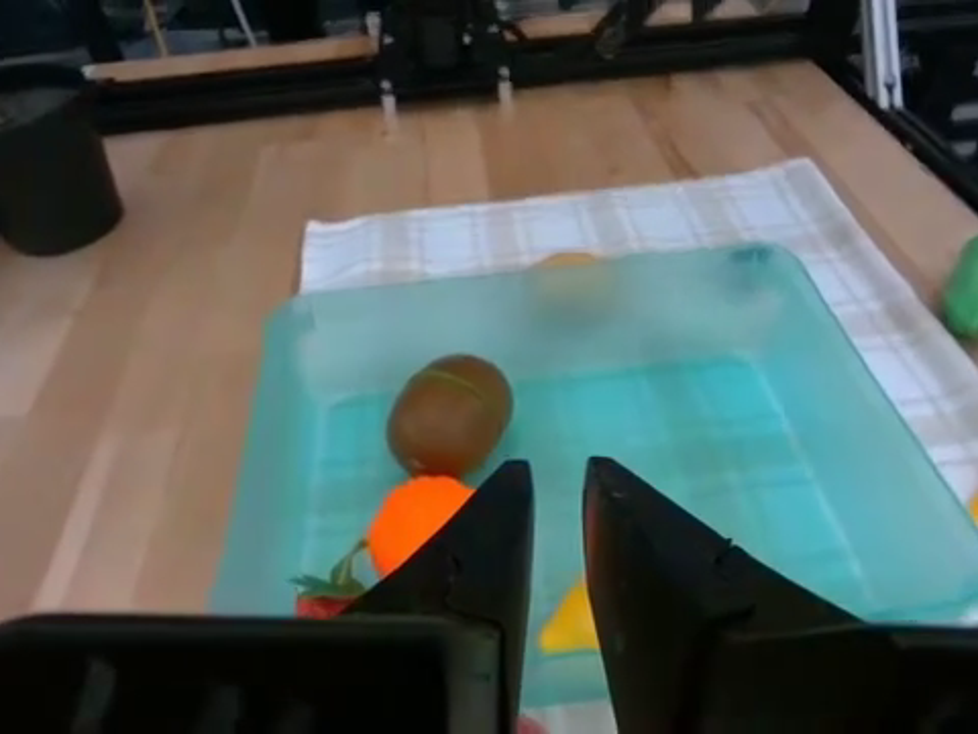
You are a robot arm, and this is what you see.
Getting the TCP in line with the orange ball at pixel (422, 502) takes 41 millimeters to the left and 85 millimeters down.
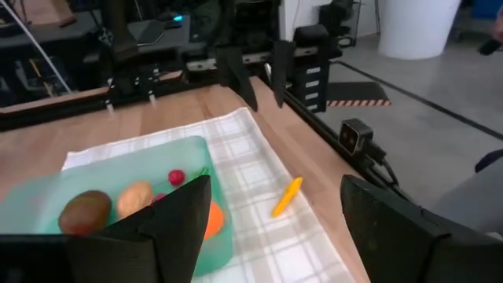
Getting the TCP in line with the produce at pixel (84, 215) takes 218 millimeters to the left and 132 millimeters down.
